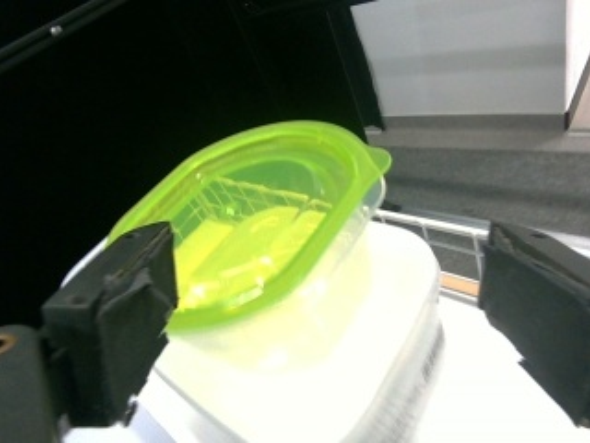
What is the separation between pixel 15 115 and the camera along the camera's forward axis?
3.102ft

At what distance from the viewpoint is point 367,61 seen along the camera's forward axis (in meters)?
1.763

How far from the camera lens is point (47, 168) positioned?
3.335 feet

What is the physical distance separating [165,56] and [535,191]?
125.4cm

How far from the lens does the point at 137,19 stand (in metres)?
1.078

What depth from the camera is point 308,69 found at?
1.326 m

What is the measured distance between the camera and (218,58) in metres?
1.276

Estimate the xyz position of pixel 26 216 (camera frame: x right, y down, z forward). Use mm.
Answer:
(-680, -12, 1008)

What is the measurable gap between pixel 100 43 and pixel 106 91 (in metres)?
0.119

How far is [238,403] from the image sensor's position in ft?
0.522

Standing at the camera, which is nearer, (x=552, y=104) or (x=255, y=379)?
(x=255, y=379)

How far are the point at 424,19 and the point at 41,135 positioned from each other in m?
1.341

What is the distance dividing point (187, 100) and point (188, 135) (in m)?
0.106

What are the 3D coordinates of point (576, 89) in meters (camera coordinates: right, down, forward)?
(1.053, -0.494, 1.491)

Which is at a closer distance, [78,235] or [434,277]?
[434,277]

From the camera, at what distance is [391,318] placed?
163mm

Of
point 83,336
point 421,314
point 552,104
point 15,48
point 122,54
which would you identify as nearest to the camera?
point 83,336
